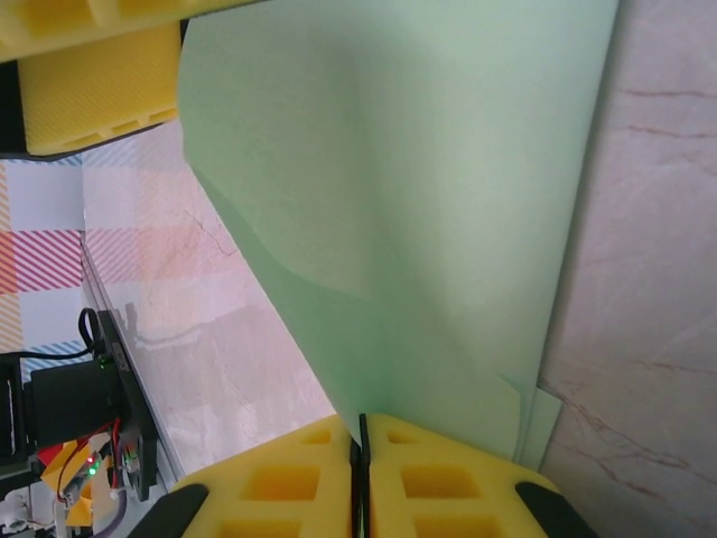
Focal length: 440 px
the spot at pixel column 133, row 289 or the spot at pixel column 458, row 277 nearer to camera
A. the spot at pixel column 458, row 277
B. the spot at pixel column 133, row 289
A
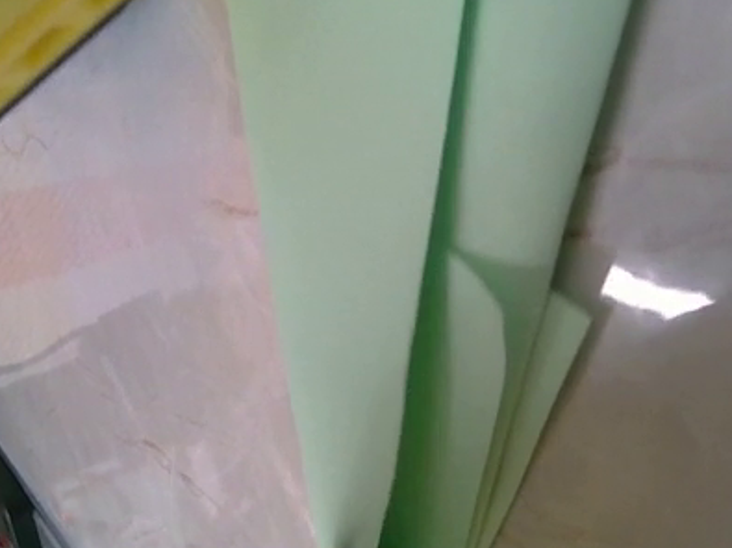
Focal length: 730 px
the spot at pixel column 210, row 537 or the spot at pixel column 371, row 497 nearer to camera
A. the spot at pixel column 371, row 497
B. the spot at pixel column 210, row 537
A
